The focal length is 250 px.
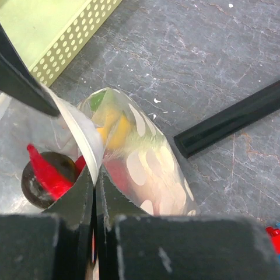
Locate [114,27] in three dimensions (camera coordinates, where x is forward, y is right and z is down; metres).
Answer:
(0.423, -0.044, -0.189)

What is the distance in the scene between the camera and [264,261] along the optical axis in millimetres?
33

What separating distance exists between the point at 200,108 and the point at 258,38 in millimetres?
147

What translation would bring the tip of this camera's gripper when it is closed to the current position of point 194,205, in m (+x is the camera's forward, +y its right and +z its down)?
(0.205, 0.097, 0.070)

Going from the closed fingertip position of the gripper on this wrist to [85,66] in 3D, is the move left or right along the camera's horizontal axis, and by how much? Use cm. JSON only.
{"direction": "left", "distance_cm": 6.4}

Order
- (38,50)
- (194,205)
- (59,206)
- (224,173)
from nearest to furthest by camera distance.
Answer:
(59,206), (194,205), (224,173), (38,50)

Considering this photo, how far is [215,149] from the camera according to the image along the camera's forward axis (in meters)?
0.384

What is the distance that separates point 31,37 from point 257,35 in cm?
36.7

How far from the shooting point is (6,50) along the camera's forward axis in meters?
0.133

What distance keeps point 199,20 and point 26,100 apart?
1.166 feet

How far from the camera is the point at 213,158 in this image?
0.381 m

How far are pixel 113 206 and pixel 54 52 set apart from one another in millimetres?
326

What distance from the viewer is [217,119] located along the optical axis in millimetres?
363

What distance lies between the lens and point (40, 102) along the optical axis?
0.162 m

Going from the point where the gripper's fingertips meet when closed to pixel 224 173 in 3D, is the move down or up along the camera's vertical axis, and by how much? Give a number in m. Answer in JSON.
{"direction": "down", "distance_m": 0.029}

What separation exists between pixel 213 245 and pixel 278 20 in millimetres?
489

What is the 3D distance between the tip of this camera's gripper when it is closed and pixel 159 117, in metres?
0.255

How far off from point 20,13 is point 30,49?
79 mm

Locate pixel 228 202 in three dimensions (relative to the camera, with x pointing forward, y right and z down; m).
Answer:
(0.368, 0.119, 0.085)

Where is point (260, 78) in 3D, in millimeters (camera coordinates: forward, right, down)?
(409, 176, -92)

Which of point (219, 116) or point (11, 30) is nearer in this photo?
point (219, 116)

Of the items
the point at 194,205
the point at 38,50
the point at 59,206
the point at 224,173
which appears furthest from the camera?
the point at 38,50

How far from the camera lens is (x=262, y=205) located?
36.9cm

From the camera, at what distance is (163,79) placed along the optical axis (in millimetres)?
405

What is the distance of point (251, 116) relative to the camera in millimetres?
365

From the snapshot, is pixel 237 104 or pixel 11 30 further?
pixel 11 30

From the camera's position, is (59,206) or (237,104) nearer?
(59,206)
